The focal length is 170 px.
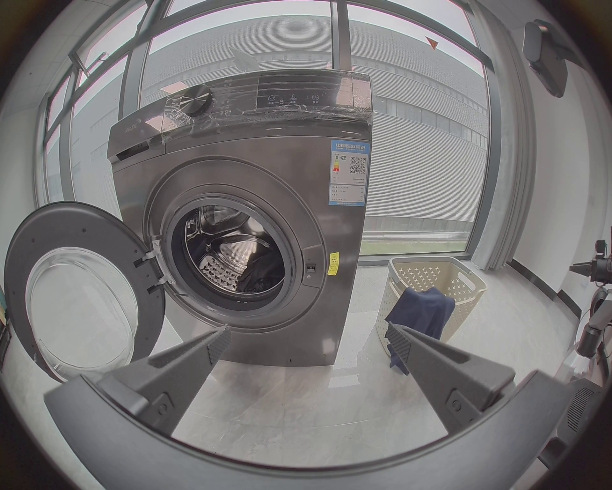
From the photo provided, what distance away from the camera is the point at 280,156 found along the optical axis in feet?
0.81

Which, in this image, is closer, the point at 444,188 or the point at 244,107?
the point at 244,107

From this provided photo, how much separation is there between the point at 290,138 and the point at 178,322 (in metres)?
0.62

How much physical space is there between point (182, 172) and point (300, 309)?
1.307ft

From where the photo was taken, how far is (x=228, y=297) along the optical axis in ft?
1.49

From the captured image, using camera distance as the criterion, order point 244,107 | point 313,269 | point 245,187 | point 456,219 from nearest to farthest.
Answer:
point 244,107 < point 245,187 < point 313,269 < point 456,219

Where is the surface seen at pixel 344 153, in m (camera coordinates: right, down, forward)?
(0.062, -0.147, 0.246)

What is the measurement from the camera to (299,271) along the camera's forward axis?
0.35 m

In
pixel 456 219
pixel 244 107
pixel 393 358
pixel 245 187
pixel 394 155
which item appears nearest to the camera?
pixel 244 107

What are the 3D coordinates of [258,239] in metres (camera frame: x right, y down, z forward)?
(-0.184, -0.019, 0.629)

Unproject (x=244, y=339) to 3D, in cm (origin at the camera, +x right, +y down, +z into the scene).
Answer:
(-19.1, 29.4, 45.3)

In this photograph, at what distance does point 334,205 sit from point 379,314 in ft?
1.99

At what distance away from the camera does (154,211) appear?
0.944ft

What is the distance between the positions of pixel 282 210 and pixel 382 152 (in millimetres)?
997

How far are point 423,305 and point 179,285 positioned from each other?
0.68 meters

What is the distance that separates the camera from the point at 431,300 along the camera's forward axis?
0.38m

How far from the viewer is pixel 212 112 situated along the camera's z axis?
20.2 cm

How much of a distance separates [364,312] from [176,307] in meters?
0.81

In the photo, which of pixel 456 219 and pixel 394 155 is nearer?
pixel 394 155

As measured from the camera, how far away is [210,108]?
0.654 ft

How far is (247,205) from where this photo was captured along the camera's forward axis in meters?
0.29

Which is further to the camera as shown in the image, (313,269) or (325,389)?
(325,389)

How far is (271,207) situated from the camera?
294 millimetres
